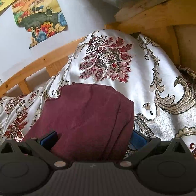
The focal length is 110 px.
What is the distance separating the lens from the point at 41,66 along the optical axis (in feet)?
1.54

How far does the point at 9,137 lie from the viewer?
0.928 feet

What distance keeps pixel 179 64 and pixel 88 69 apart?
21.2cm

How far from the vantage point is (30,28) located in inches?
17.19

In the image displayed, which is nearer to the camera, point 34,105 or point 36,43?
point 34,105

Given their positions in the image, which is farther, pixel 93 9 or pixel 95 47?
pixel 93 9

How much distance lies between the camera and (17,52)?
477mm

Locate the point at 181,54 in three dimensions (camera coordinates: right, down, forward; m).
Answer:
(0.188, -0.101, 0.184)

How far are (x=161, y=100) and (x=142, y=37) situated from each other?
0.20 m

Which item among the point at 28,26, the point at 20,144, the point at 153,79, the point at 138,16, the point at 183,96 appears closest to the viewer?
the point at 20,144

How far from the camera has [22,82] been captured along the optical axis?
0.49 meters

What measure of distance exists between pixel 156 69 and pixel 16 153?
0.764 ft

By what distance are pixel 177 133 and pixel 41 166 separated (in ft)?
0.37

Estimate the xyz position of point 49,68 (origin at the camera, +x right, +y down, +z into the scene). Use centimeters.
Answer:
(-23.0, -14.3, 48.2)

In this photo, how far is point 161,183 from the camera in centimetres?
3.2

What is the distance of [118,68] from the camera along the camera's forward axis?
0.798 feet

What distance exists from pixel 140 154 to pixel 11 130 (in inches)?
16.77

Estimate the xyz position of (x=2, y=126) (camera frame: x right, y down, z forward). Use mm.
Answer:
(-454, 127, 374)

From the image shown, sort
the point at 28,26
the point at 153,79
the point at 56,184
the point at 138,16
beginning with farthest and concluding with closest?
the point at 28,26, the point at 138,16, the point at 153,79, the point at 56,184

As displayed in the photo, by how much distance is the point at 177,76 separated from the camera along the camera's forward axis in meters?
0.14

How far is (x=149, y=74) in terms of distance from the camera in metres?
0.20

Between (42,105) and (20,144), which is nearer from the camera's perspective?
(20,144)

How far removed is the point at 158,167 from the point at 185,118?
7.0 cm
